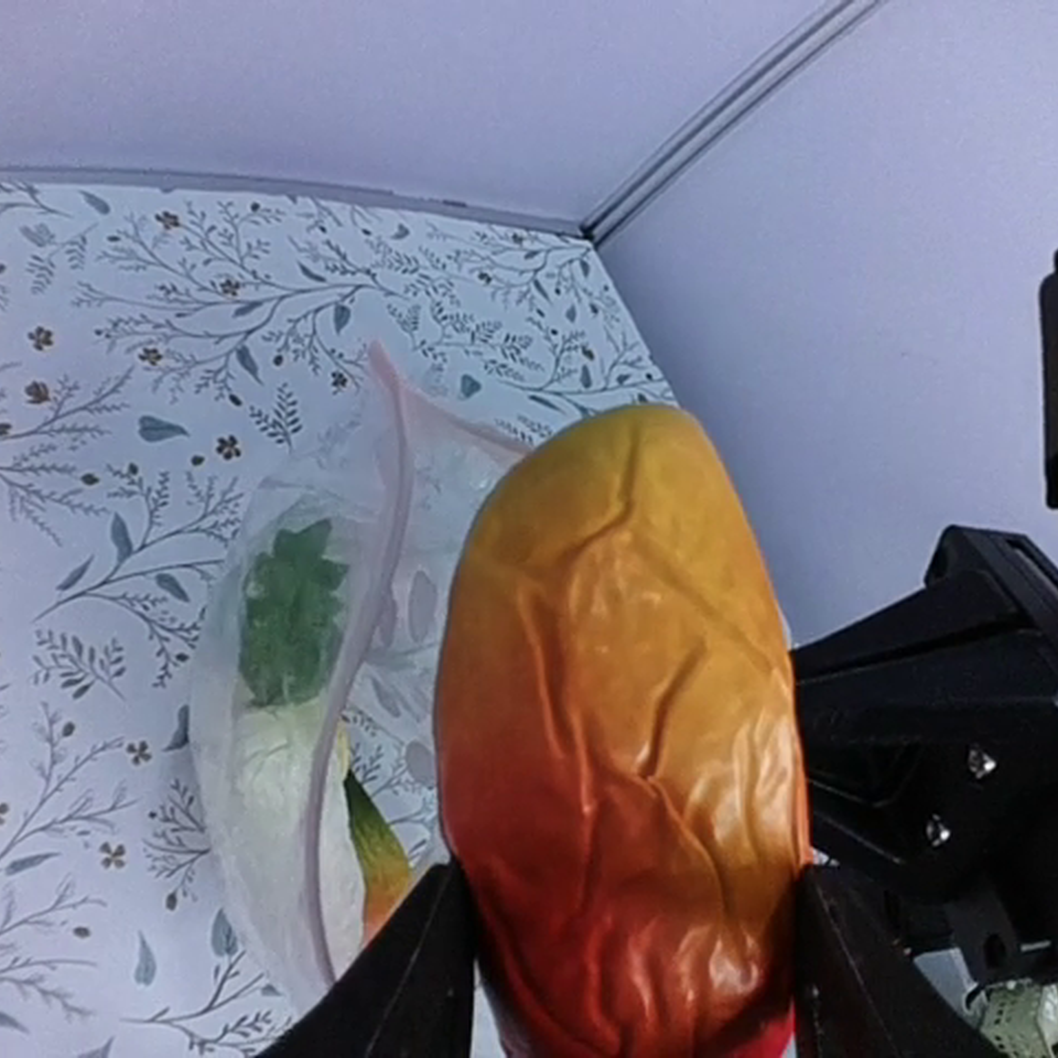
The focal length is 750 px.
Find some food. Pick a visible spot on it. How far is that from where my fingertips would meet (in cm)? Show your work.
Where the fingertips would meet: at (631, 899), depth ≈ 9.4 cm
Food: at (624, 814), depth ≈ 8.2 cm
Ahead = object depth - fingertip depth = 8.2 - 9.4 = -1.2 cm
Right of the fingertips ≈ -0.1 cm
Down from the fingertips ≈ -1.8 cm
Straight-line distance = sqrt(ahead^2 + right^2 + down^2) = sqrt((-1.2)^2 + (-0.1)^2 + (-1.8)^2) = 2.2 cm
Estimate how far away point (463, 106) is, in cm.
58.9
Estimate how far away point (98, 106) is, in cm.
37.8
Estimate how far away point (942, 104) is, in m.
0.628
